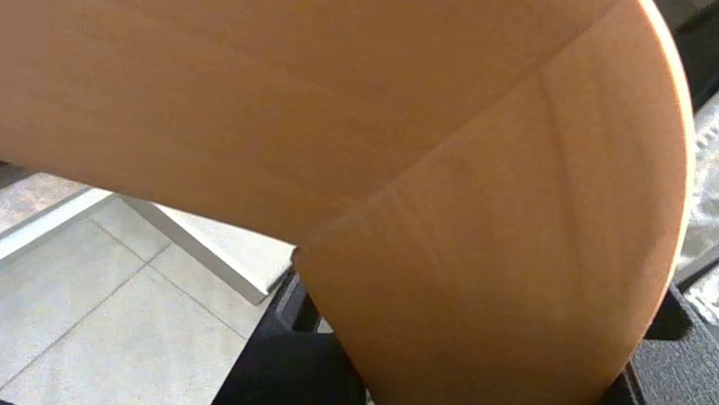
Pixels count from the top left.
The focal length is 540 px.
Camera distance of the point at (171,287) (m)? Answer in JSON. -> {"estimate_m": 1.88}
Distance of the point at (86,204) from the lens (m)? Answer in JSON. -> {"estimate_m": 1.54}
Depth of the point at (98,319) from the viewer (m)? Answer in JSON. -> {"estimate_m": 1.64}
